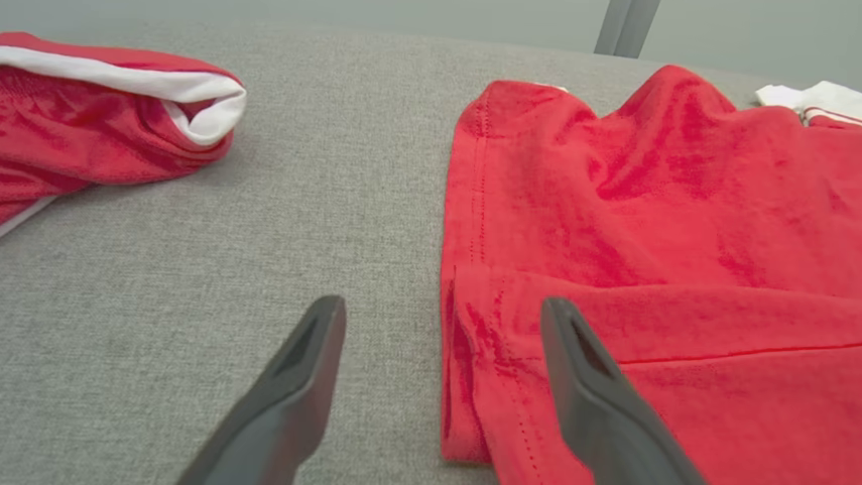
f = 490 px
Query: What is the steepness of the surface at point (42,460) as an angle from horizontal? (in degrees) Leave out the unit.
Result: 0
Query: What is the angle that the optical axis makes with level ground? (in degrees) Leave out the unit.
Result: 46
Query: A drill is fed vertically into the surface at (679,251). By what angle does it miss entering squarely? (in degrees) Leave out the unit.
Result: 5
